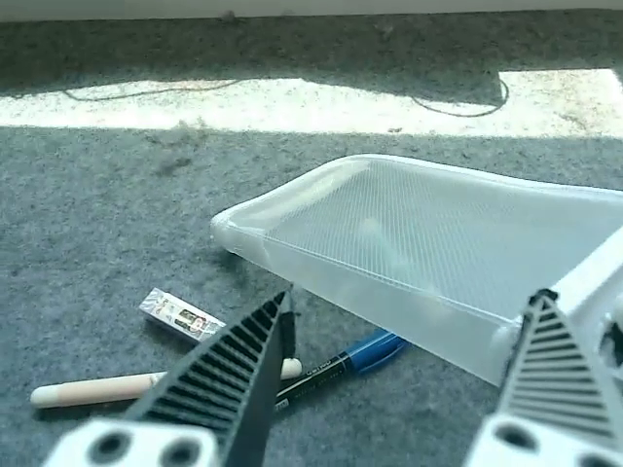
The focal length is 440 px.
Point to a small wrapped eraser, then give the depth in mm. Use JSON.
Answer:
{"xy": [180, 313], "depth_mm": 265}

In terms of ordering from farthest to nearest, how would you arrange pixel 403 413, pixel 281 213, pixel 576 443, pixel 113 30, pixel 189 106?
pixel 113 30, pixel 189 106, pixel 281 213, pixel 403 413, pixel 576 443

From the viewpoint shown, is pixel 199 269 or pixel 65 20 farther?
pixel 65 20

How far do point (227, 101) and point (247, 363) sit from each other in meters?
0.338

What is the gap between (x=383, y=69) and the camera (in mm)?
429

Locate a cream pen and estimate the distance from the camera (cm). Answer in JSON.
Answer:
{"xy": [107, 389], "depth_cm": 24.3}

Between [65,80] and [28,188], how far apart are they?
131 millimetres

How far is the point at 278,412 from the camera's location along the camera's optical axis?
248 mm

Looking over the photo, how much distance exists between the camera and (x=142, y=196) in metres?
0.335

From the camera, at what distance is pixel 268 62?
16.99 inches

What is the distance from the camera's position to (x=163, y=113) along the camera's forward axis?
1.273 feet

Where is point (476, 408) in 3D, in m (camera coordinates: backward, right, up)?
(-0.250, 0.093, -0.099)

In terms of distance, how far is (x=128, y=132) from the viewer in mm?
373

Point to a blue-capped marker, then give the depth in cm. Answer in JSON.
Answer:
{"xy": [336, 366], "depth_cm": 25.4}

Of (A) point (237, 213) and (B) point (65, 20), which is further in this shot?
(B) point (65, 20)

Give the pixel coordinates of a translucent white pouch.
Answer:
(438, 243)

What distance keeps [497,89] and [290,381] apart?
1.081ft

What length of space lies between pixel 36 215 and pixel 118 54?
196mm

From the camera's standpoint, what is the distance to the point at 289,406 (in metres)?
0.250

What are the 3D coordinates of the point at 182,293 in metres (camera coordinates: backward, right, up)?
(-0.289, -0.085, -0.040)

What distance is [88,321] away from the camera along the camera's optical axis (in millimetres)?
277
